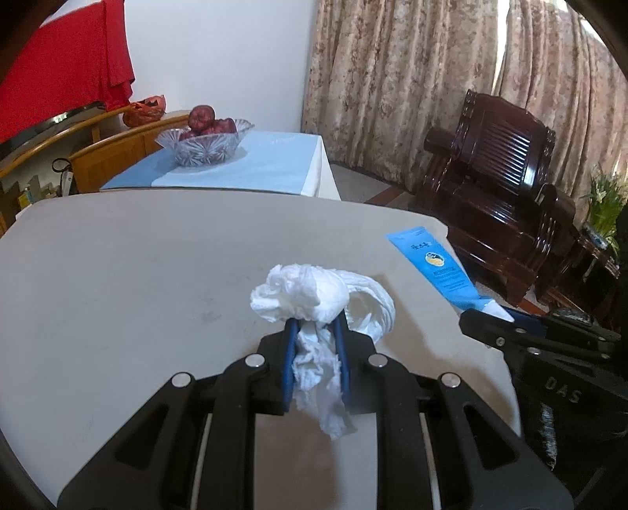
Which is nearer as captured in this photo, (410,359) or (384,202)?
(410,359)

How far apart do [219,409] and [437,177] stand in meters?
1.228

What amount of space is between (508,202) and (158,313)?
1.745 metres

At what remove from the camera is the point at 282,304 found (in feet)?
0.346

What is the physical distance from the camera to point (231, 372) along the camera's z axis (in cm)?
6.9

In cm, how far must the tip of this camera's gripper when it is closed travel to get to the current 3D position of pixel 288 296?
3.4

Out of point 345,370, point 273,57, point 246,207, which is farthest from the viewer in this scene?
point 273,57

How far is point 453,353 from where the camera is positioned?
7.92 inches

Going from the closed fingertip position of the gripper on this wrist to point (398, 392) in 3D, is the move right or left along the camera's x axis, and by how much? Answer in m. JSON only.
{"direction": "right", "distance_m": 0.024}

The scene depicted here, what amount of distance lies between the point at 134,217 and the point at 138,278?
0.561ft

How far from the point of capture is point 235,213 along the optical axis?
0.356 m

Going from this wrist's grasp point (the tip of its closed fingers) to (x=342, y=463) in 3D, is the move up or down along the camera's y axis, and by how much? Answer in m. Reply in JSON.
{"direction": "down", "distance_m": 0.112}

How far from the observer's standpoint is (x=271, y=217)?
0.355 metres

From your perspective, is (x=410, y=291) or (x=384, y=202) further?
(x=384, y=202)

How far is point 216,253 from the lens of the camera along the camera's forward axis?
0.283 m

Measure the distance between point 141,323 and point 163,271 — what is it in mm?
77

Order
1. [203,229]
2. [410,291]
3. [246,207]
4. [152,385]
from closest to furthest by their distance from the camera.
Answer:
1. [152,385]
2. [410,291]
3. [203,229]
4. [246,207]

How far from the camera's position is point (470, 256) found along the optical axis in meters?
1.007

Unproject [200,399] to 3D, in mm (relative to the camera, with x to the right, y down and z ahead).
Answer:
(-37, 45, 61)

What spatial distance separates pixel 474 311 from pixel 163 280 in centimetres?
30.0

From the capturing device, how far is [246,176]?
1.567 ft

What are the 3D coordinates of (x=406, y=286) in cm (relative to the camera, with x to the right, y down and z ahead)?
(10.5, 3.4, 26.9)

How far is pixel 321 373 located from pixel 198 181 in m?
0.488

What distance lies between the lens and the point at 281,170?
515mm

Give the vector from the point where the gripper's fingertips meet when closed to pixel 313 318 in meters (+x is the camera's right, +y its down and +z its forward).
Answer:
(-0.001, -0.009, -0.032)

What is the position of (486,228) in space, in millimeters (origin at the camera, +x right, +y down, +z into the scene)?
(782, -136, 907)

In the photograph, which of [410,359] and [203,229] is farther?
[203,229]
